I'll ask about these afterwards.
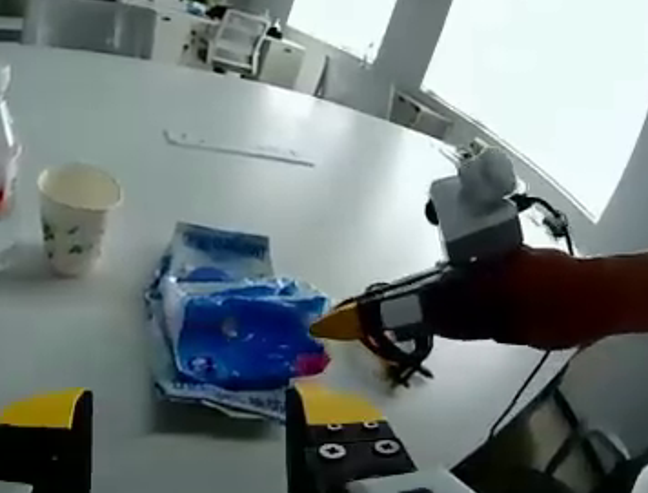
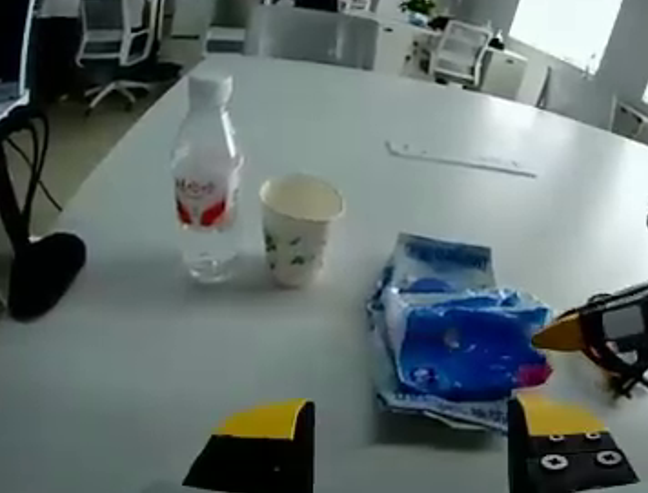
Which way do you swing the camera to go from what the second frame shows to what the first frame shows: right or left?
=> right
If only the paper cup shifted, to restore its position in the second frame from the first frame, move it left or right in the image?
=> right
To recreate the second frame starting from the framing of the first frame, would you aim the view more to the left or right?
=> left
